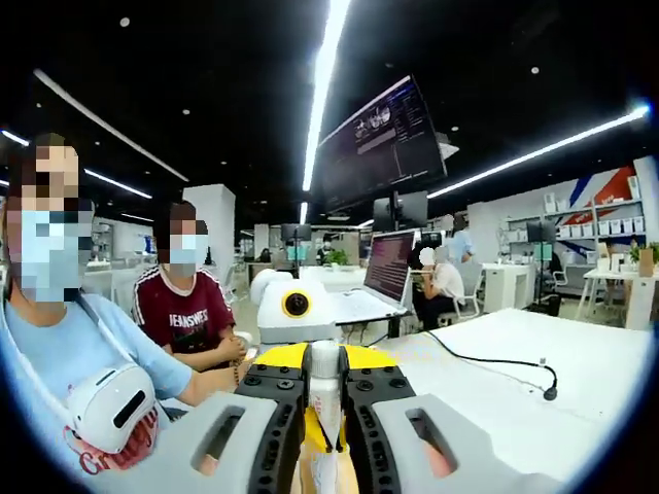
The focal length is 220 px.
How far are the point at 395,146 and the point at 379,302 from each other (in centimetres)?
50.8

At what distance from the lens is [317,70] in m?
1.380

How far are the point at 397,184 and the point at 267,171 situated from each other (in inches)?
151.71

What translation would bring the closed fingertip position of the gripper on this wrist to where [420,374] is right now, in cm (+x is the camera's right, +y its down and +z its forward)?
(21.0, 24.7, 28.7)

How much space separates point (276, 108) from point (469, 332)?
2815 mm

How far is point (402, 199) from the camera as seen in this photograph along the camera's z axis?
1944 mm

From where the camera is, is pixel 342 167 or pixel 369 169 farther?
pixel 342 167

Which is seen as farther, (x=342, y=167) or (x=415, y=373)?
(x=342, y=167)

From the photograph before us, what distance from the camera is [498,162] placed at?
292.2 centimetres

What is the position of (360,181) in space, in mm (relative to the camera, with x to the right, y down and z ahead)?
(122, -235, 757)

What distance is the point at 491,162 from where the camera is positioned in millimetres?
3053

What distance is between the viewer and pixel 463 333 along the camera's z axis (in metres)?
0.602

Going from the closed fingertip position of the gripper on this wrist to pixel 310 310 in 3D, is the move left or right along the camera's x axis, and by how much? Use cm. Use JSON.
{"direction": "left", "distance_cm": 2.7}

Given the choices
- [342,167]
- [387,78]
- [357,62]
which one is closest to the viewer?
[342,167]

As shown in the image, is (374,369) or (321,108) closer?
(374,369)

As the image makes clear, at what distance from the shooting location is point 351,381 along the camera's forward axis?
70mm

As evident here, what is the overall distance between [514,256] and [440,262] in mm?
3955

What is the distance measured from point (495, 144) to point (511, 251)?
2910 millimetres

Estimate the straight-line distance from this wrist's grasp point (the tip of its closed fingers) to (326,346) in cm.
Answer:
2.6

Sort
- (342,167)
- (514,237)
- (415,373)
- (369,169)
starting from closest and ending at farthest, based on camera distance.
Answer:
(415,373) → (369,169) → (342,167) → (514,237)

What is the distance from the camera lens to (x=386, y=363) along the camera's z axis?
0.264ft

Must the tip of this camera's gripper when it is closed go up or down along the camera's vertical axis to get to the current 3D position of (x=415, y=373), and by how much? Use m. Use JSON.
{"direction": "down", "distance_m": 0.247}

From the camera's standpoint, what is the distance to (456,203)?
16.701ft

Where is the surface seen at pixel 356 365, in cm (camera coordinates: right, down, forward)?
(1.2, 5.0, 8.1)

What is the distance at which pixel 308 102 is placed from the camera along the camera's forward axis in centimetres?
217.3

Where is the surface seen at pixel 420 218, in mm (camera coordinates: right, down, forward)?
(831, -246, 1800)
